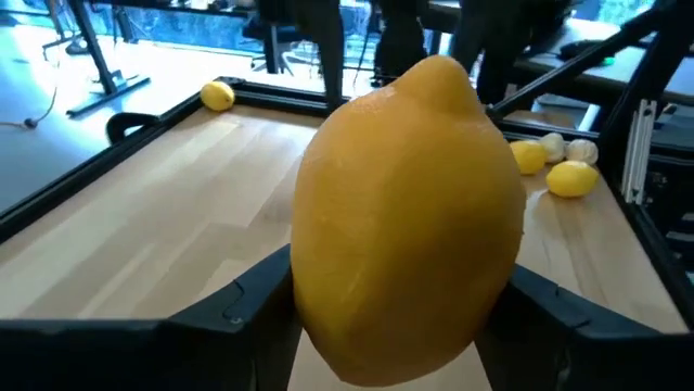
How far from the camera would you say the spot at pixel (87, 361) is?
3.6 cm.
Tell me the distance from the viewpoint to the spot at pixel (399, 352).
7.5 cm.
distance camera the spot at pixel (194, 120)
62.6 cm.
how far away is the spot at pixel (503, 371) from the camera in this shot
7.9 cm.
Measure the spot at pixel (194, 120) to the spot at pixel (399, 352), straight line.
64.6 cm.
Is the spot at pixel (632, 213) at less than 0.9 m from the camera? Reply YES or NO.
YES.
